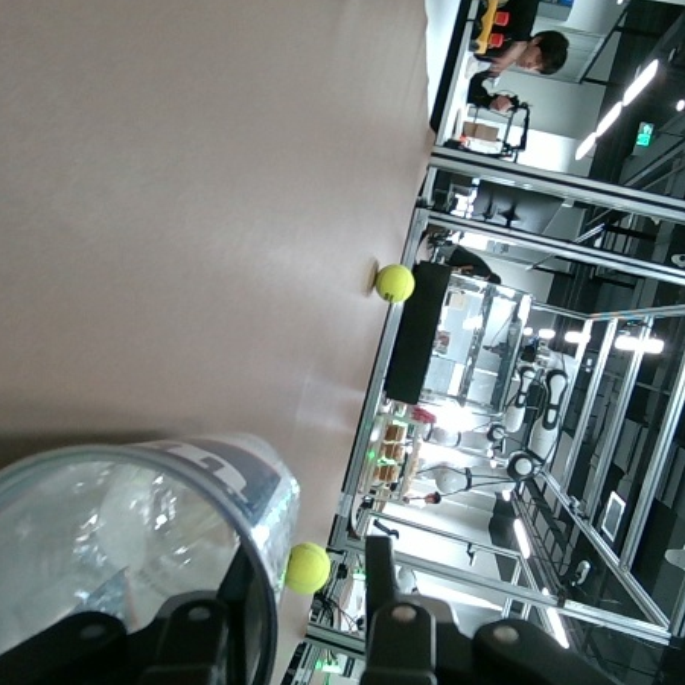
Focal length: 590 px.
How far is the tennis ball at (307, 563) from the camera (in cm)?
77.9
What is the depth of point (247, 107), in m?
0.290
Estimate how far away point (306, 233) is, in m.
0.471
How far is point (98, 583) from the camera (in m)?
0.213
